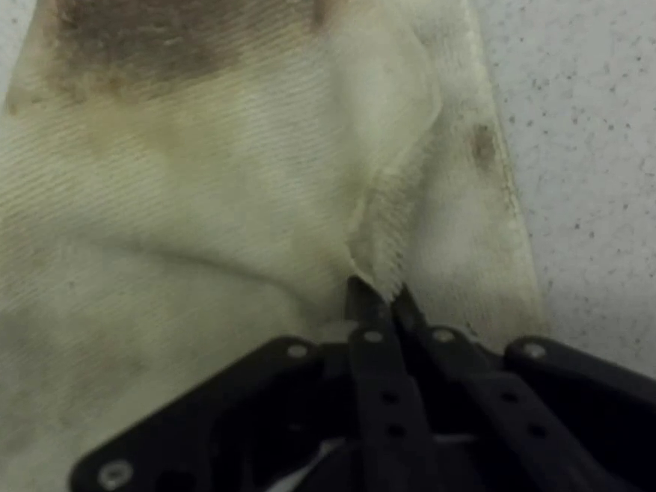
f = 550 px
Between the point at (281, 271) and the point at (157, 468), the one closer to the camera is the point at (157, 468).
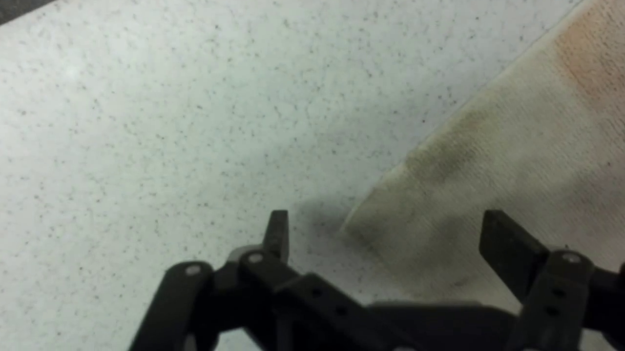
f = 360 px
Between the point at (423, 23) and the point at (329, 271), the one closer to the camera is the point at (423, 23).
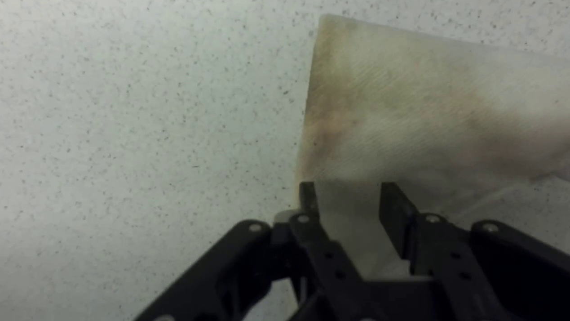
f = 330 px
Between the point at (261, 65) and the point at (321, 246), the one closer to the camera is the point at (321, 246).
